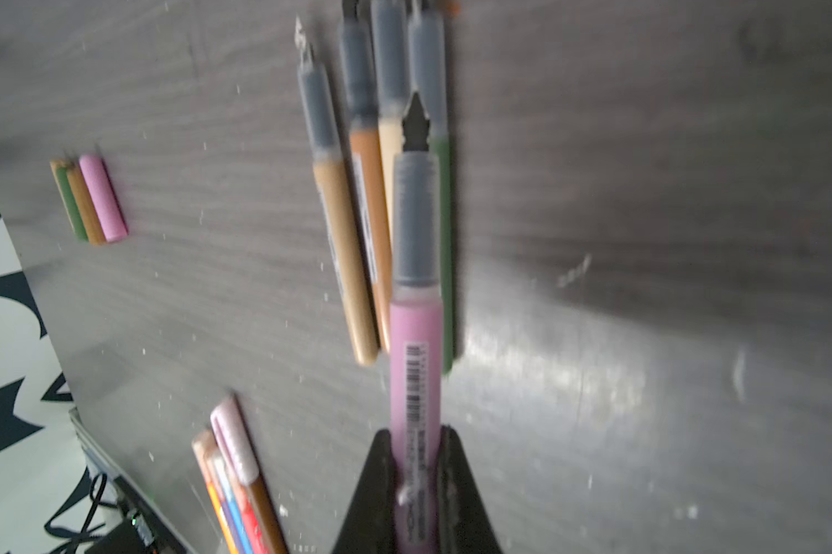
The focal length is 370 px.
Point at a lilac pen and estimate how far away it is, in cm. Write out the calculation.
Pixel: (411, 394)
Edges: (391, 328), (442, 328)
Apparent span = 442 - 391 = 51 px
Real span ≈ 1.1 cm
Depth = focal length × real span / apparent span = 370 × 1.1 / 51 = 8.0 cm
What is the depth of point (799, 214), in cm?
7.7
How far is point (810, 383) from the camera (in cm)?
8.4
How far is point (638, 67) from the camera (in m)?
0.086
